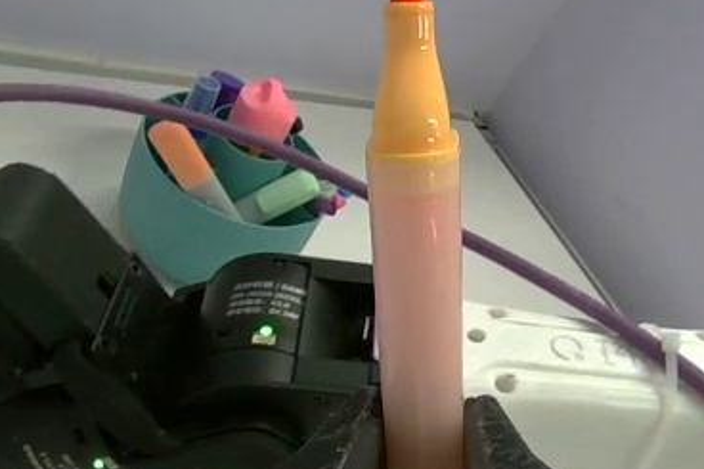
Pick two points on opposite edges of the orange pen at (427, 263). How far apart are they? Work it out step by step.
True span ≈ 1.3 cm
Edges: (373, 265), (459, 263)
Apparent span = √((459 - 373)² + (265 - 263)²) = 86 px
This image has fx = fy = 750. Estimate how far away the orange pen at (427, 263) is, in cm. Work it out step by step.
Depth = focal length · true span / apparent span = 750 · 1.3 / 86 = 11.3 cm
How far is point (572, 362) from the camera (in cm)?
26.7
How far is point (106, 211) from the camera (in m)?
0.580
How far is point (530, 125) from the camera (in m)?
1.036
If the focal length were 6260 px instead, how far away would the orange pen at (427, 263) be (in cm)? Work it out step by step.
Depth = focal length · true span / apparent span = 6260 · 1.3 / 86 = 94.6 cm
